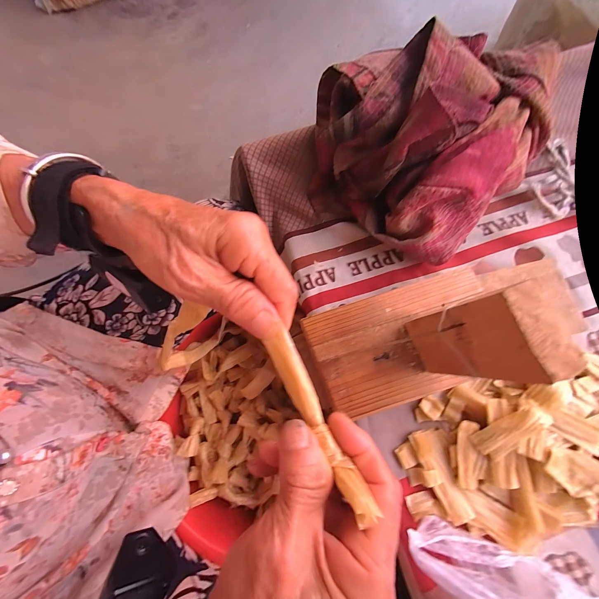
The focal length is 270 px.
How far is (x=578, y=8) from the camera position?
1.913 ft

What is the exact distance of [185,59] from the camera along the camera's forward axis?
815 mm

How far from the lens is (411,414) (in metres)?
0.244

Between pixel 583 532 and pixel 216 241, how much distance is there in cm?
36.8

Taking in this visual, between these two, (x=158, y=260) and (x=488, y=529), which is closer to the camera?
(x=158, y=260)

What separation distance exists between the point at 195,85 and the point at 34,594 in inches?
40.24

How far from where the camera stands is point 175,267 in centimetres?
13.1

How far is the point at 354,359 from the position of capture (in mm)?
214

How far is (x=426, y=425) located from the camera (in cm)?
24.0

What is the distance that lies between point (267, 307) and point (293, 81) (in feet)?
3.027

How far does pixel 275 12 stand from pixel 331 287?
1.092 metres

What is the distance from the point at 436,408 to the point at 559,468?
0.096 metres

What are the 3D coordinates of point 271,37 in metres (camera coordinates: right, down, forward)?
(-0.089, -0.826, 0.845)

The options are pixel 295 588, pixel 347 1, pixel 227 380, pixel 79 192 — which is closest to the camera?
pixel 295 588

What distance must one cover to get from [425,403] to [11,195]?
1.085 ft

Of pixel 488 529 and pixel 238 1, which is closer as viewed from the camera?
pixel 488 529

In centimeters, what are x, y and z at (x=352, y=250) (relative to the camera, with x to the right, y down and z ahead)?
(5.5, -5.1, 28.0)

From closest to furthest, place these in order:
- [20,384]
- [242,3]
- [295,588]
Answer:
[295,588] < [20,384] < [242,3]

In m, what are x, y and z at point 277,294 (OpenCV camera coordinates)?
(-0.012, -0.003, 0.147)

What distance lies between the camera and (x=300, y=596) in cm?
10.7

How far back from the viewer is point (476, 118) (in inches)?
8.33

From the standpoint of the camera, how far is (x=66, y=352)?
26.9 cm

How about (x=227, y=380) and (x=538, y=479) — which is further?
(x=227, y=380)
